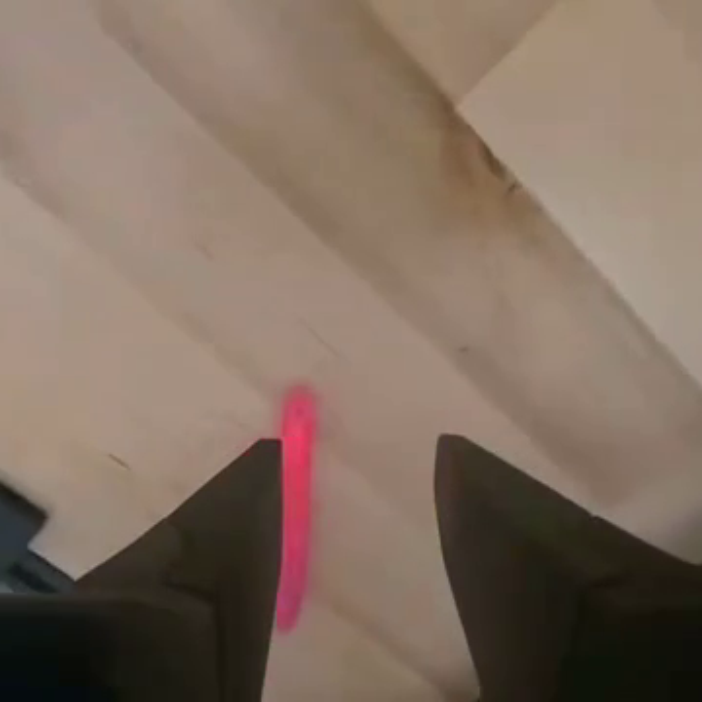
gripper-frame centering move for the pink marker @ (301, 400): left 1.1 centimetres, down 2.4 centimetres
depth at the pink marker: 19.2 centimetres
